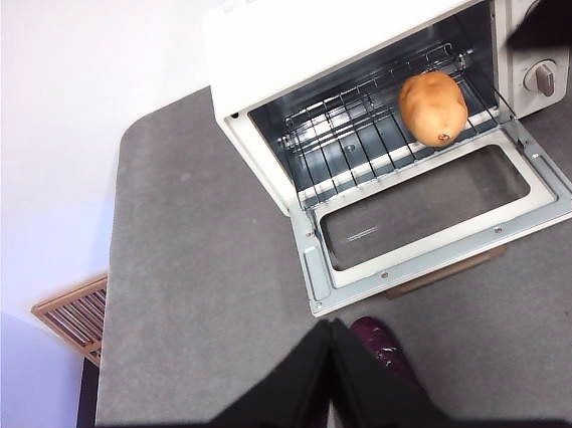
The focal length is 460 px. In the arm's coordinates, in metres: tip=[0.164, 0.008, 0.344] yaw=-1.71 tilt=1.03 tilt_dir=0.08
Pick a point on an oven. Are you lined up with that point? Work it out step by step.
Oven: at (303, 30)
Spot straight below the gripper: below the image
Gap right in the image ≈ -0.070 m
Gap up in the image ≈ 0.401 m
Image right, in the arm's axes = (cos(yaw), sin(yaw)) = (cos(-1.71), sin(-1.71)) = (-0.139, -0.990)
Image up, in the arm's axes = (-sin(yaw), cos(yaw)) = (0.990, -0.139)
Move = gap right * image right + gap up * image up = -0.070 * (-0.139, -0.990) + 0.401 * (0.990, -0.139) = (0.407, 0.014) m
Goal = tip + move = (0.164, 0.008) + (0.407, 0.014) = (0.571, 0.022) m
Length of the move = sqrt(0.407^2 + 0.014^2) = 0.407 m
Lined up (within 0.02 m)? 0.407 >= 0.02, so no
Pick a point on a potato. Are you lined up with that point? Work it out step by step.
Potato: at (432, 107)
Spot straight below the gripper: below the image
Gap right in the image ≈ 0.039 m
Gap up in the image ≈ 0.351 m
Image right, in the arm's axes = (cos(yaw), sin(yaw)) = (cos(-1.71), sin(-1.71)) = (-0.139, -0.990)
Image up, in the arm's axes = (-sin(yaw), cos(yaw)) = (0.990, -0.139)
Move = gap right * image right + gap up * image up = 0.039 * (-0.139, -0.990) + 0.351 * (0.990, -0.139) = (0.342, -0.087) m
Goal = tip + move = (0.164, 0.008) + (0.342, -0.087) = (0.506, -0.079) m
Length of the move = sqrt(0.342^2 + (-0.087)^2) = 0.353 m
Lined up (within 0.02 m)? 0.353 >= 0.02, so no
